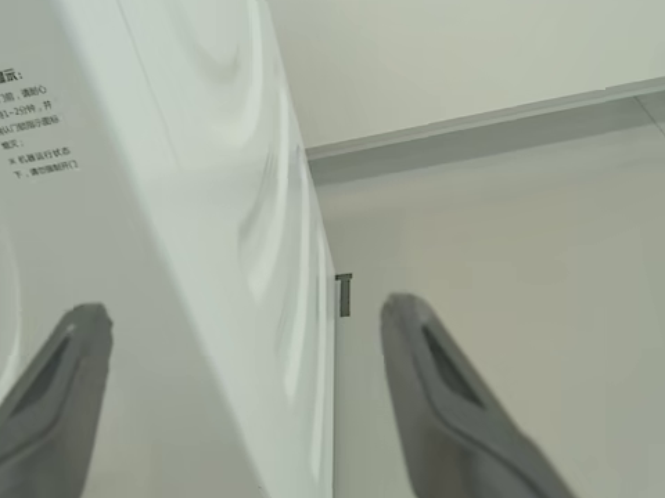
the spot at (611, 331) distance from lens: 73 cm
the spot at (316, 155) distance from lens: 95 cm
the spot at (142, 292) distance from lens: 32 cm
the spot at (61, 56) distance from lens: 25 cm
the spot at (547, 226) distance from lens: 88 cm
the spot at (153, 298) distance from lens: 32 cm
